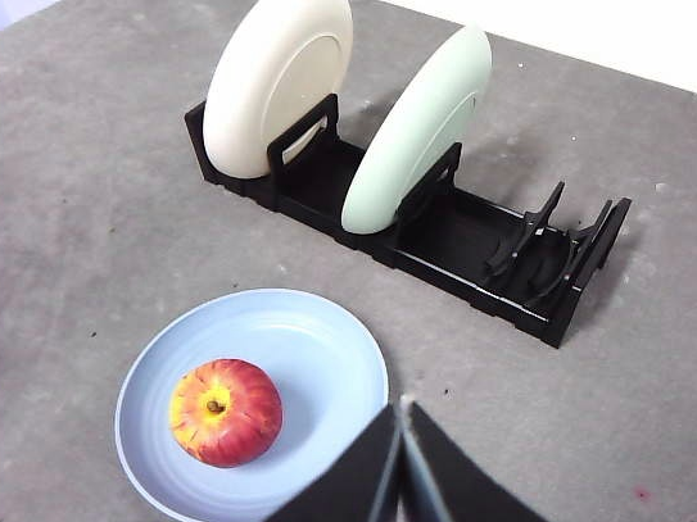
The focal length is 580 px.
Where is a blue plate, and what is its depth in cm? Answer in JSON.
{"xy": [318, 353], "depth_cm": 47.8}
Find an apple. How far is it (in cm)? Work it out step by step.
Location: (223, 407)
Endpoints: (201, 365), (249, 461)
Apparent size = √((249 - 201)² + (461 - 365)²) = 107 px
True size ≈ 7.3 cm
Depth = focal length · true size / apparent size = 580 · 7.3 / 107 = 39.6 cm
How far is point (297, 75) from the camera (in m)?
0.494
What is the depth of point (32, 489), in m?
0.408
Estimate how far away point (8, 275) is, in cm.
52.1
